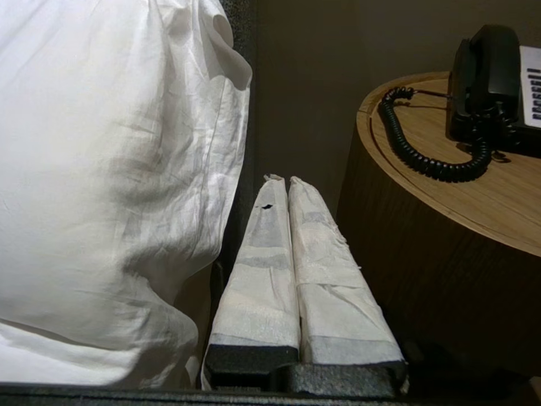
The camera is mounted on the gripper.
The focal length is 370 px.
Point 368,120 has a depth from the camera of 446 millimetres.
Between point 174,180 and point 409,107, the object deeper in the scene is point 409,107.
The distance from point 368,120 to point 3,163 is 368 millimetres.
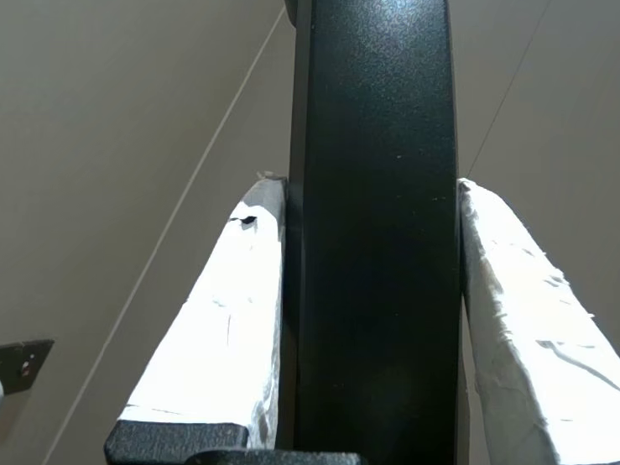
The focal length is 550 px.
Point 558,36 has a depth from the camera of 1034 millimetres.
Between point 20,72 and point 549,45, the object deeper in the scene is point 549,45.
The distance from point 606,159 to point 97,266 is 931 millimetres.
